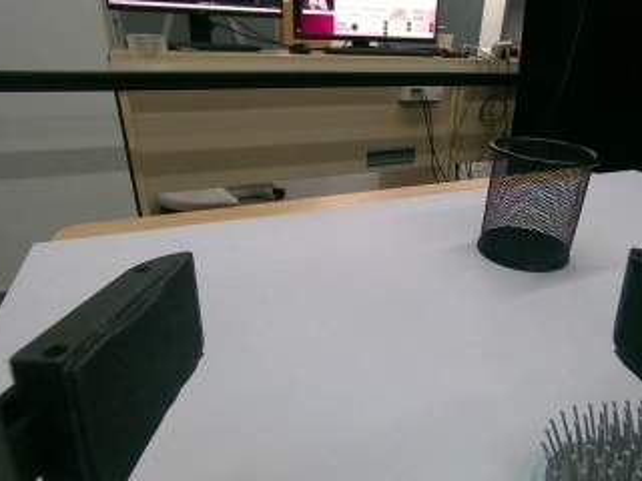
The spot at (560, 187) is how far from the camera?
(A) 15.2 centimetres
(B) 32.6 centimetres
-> B
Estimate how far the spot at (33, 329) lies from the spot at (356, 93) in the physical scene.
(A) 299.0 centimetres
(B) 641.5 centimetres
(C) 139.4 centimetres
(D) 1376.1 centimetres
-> C
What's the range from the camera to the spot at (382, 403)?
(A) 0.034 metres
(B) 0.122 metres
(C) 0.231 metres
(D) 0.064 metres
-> C
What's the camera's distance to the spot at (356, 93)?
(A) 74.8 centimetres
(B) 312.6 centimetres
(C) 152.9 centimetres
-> C
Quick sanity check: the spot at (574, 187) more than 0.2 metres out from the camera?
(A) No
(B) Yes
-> B
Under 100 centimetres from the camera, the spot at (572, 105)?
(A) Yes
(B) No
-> B
